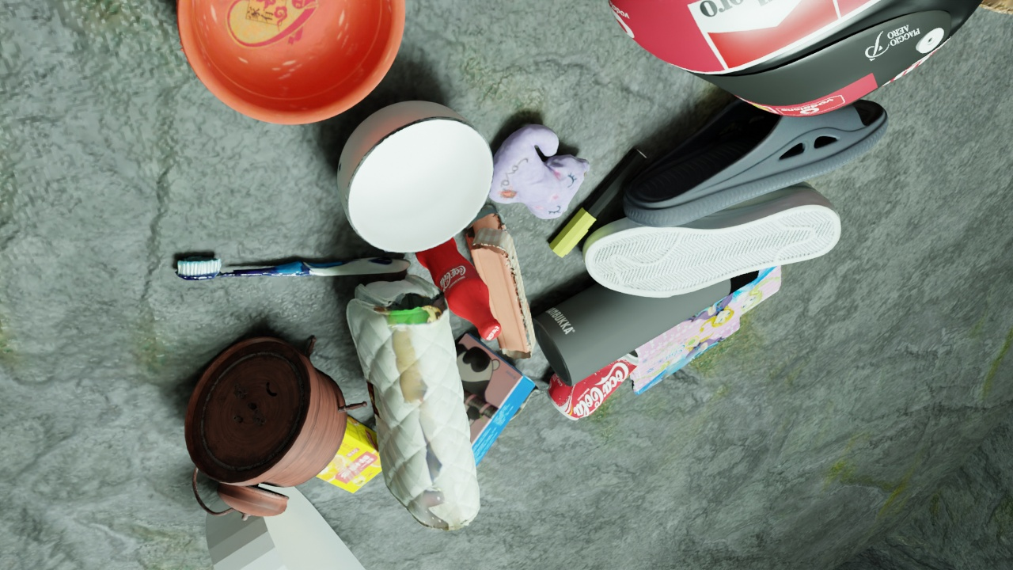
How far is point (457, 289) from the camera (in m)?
0.581
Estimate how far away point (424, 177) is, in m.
0.501
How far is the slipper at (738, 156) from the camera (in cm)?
68.6
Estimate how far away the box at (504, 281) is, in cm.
69.9
